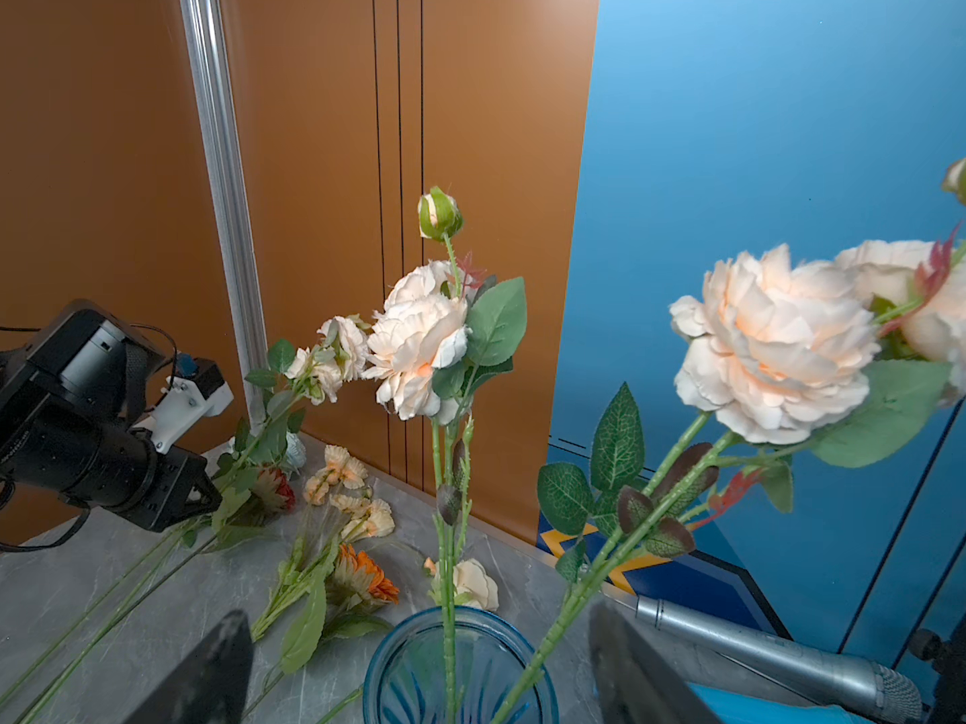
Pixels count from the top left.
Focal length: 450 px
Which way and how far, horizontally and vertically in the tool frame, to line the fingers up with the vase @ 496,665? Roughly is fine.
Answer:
The gripper should go 0.04 m right and 0.17 m down.
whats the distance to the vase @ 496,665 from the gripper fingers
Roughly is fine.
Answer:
Around 0.21 m to the vase @ 496,665.
